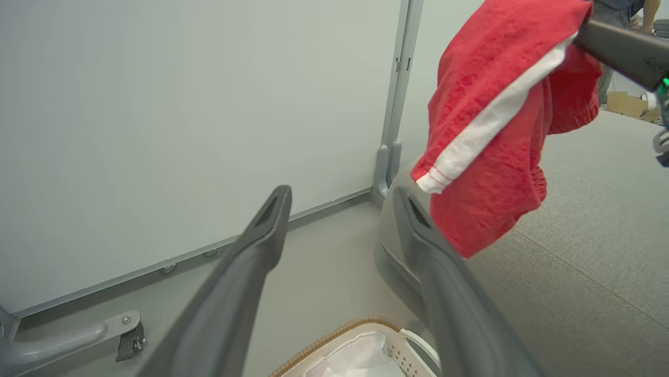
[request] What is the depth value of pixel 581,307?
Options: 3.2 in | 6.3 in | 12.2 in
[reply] 12.2 in
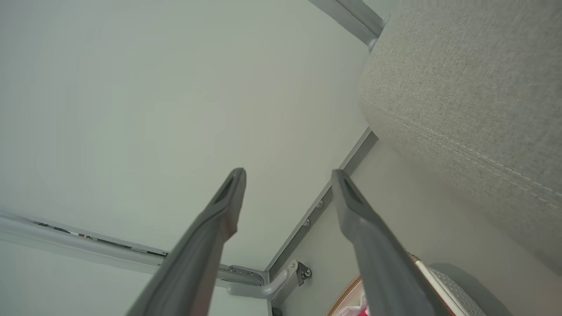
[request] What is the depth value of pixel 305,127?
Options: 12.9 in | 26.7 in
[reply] 26.7 in
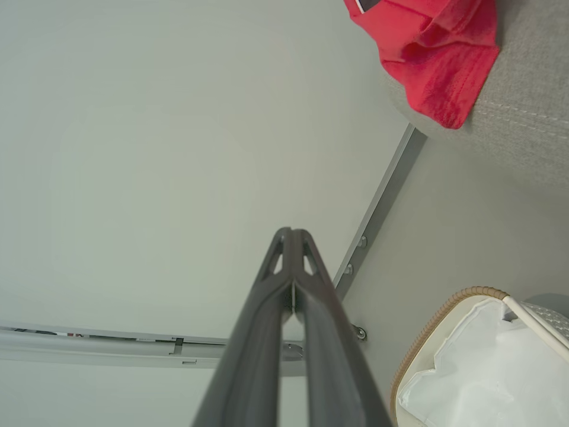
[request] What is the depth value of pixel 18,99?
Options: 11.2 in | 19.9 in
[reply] 19.9 in
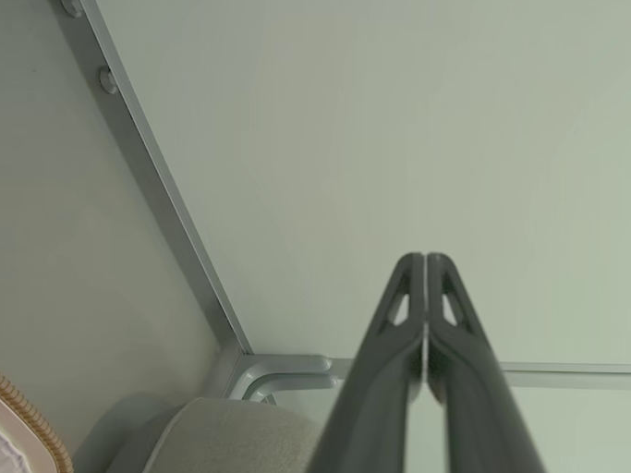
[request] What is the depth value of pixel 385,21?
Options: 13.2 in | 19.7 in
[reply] 19.7 in
